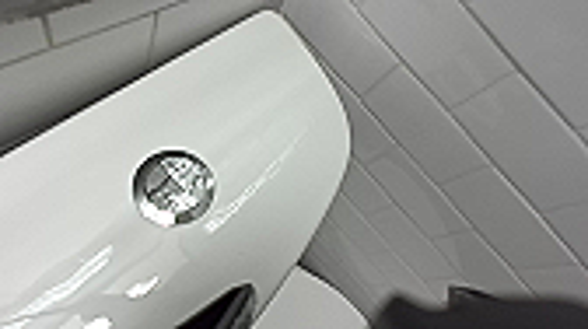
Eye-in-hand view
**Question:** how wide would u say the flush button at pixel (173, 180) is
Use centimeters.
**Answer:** 5.5

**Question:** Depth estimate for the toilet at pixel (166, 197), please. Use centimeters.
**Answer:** 23.2

